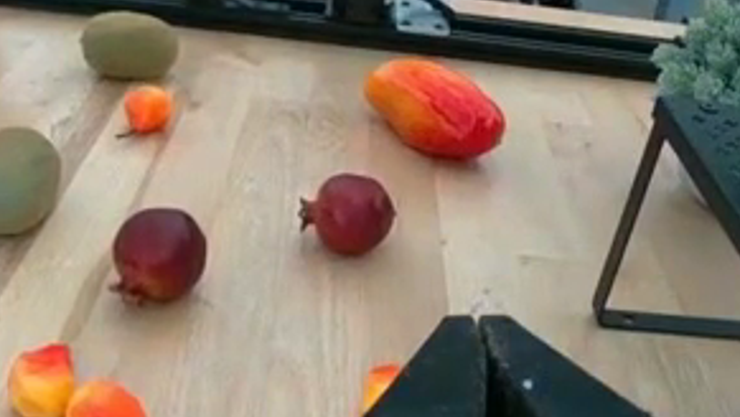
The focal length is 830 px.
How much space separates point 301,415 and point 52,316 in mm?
140

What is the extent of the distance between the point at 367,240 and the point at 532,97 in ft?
0.990

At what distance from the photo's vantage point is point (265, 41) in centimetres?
75.3

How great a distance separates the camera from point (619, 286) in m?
0.494

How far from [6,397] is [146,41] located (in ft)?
1.108

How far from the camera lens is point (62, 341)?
40.4 cm

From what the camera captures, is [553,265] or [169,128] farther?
[169,128]

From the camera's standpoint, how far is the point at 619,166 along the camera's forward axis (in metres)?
0.628

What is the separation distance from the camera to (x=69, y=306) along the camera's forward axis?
1.395 ft

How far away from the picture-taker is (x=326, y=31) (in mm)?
757

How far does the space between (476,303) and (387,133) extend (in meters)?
0.202

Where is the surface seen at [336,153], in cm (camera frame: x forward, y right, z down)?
(59.2, -2.4, -3.9)

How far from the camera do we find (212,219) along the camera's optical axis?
506 mm

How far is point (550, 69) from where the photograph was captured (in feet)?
2.538

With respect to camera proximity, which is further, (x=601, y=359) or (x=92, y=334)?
(x=601, y=359)

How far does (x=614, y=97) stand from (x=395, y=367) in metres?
0.437

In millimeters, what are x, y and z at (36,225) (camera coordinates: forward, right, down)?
(480, -192, 10)

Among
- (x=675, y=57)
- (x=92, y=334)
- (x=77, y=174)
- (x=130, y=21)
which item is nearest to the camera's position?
(x=92, y=334)

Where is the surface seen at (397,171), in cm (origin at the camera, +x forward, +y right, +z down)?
(58.1, 2.0, -2.6)

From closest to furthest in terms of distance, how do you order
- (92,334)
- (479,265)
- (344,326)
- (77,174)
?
(92,334), (344,326), (479,265), (77,174)

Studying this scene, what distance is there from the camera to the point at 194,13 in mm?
757

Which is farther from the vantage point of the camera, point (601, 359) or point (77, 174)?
point (77, 174)

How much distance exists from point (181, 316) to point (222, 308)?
0.071 ft
